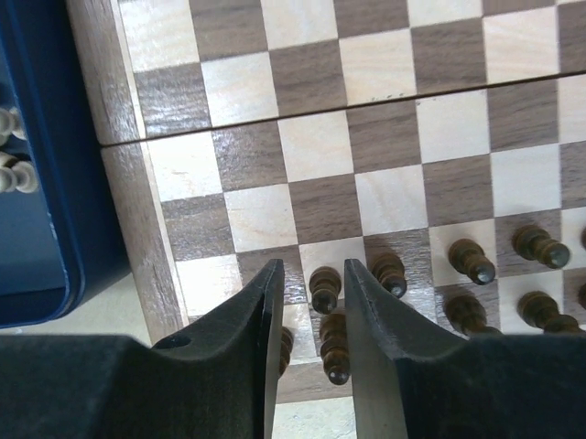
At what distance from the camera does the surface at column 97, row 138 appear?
The surface at column 97, row 138 sits about 18.9 centimetres away.
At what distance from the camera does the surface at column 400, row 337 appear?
The surface at column 400, row 337 sits about 7.4 centimetres away.
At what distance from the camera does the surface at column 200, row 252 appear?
The surface at column 200, row 252 sits about 19.5 centimetres away.
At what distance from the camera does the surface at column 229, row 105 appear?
The surface at column 229, row 105 sits about 18.0 centimetres away.
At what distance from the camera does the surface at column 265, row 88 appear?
The surface at column 265, row 88 sits about 17.7 centimetres away.
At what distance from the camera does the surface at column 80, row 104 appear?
The surface at column 80, row 104 sits about 18.1 centimetres away.
